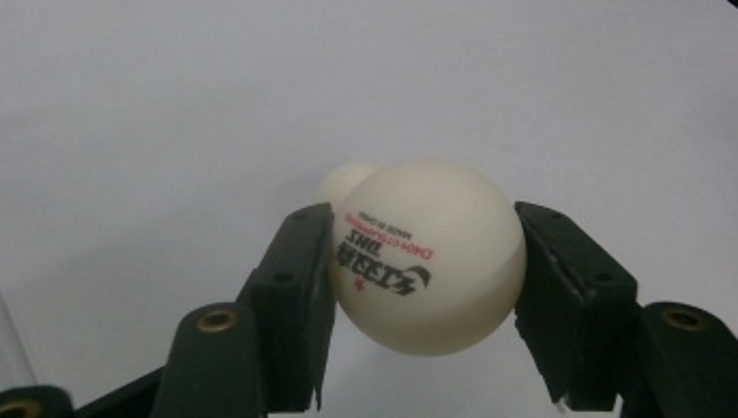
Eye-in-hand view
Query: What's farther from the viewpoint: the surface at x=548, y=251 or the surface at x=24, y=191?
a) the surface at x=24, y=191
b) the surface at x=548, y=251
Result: a) the surface at x=24, y=191
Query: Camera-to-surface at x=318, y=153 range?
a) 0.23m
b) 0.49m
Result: a) 0.23m
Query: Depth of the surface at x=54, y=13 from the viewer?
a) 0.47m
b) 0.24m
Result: b) 0.24m
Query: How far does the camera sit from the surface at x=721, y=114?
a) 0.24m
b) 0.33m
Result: b) 0.33m
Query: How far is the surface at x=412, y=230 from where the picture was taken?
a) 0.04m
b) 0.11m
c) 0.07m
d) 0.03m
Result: c) 0.07m
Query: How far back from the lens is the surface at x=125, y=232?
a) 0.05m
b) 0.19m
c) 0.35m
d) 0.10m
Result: b) 0.19m
